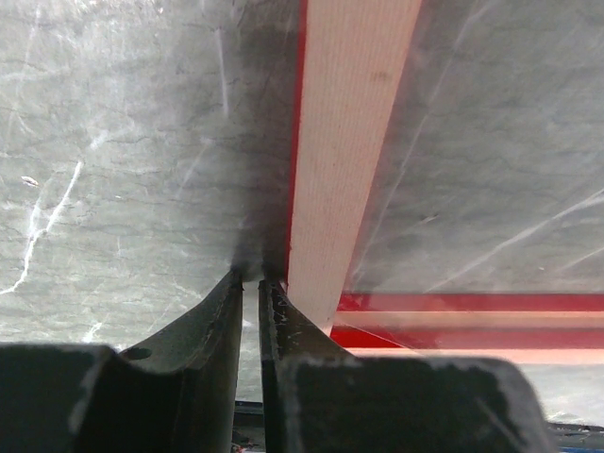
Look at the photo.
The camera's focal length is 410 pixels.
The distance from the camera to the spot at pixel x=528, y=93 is 3.7 inches.
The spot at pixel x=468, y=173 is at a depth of 4.4 inches.
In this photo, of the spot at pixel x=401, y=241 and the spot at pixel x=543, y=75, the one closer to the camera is the spot at pixel x=543, y=75.
